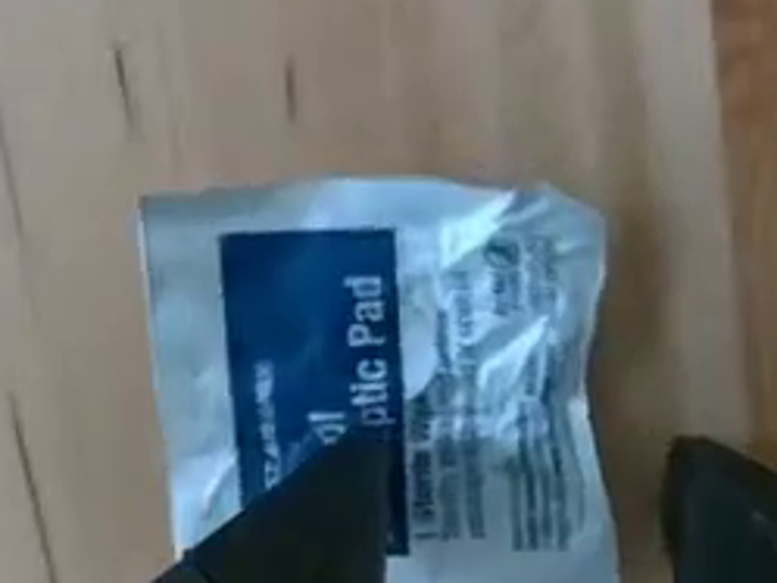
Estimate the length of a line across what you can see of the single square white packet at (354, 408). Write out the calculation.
Real span ≈ 4.5 cm
Endpoints: (162, 417), (586, 399)
Span in pixels = sqrt((586 - 162)^2 + (417 - 399)^2) = 424 px
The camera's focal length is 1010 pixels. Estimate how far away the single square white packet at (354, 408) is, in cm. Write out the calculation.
Depth = focal length * real span / span in pixels = 1010 * 4.5 / 424 = 10.7 cm
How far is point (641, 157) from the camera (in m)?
0.103
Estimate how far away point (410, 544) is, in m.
0.106
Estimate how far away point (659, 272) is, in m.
0.104
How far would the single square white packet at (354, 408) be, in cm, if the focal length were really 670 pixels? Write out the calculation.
Depth = focal length * real span / span in pixels = 670 * 4.5 / 424 = 7.1 cm
